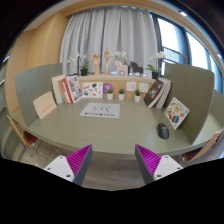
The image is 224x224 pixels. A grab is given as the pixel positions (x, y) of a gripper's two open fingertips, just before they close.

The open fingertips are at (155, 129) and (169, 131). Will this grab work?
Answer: Yes

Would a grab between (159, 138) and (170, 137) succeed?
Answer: No

